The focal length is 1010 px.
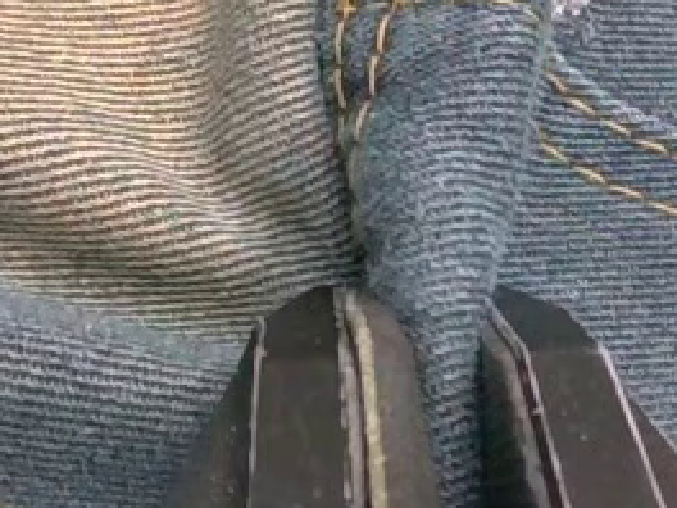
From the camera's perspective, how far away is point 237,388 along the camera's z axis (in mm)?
74

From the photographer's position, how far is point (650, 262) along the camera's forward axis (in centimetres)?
10.4

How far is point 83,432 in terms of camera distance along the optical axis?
3.37 inches

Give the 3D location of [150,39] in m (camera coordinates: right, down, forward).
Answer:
(-0.020, -0.022, 0.106)

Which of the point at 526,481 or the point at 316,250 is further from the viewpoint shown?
the point at 316,250

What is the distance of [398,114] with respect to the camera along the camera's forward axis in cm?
9.3

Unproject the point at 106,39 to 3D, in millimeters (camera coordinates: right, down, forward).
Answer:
(-24, -22, 105)

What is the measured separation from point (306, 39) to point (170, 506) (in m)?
0.052

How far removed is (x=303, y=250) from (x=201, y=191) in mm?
12

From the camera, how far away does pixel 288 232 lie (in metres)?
0.099

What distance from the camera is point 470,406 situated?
0.079 metres

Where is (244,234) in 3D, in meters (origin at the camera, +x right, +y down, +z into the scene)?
(-0.009, -0.002, 0.098)

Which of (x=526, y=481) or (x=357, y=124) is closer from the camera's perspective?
(x=526, y=481)

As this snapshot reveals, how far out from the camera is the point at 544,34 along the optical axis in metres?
0.095

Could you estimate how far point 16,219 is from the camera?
0.095 meters

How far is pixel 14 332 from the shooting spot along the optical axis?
3.38 inches

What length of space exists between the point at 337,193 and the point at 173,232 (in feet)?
0.053
